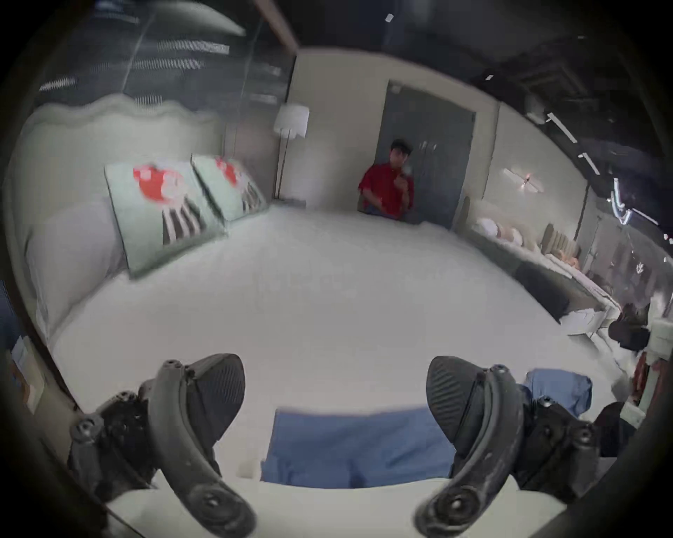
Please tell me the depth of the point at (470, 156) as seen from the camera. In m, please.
2.306 m

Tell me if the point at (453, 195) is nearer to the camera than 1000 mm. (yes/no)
no

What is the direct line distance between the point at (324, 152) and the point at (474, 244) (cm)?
245.8 cm

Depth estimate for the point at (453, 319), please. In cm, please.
45.4 cm

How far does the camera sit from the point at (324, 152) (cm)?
247.6 cm

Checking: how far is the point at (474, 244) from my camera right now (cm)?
236.7 cm

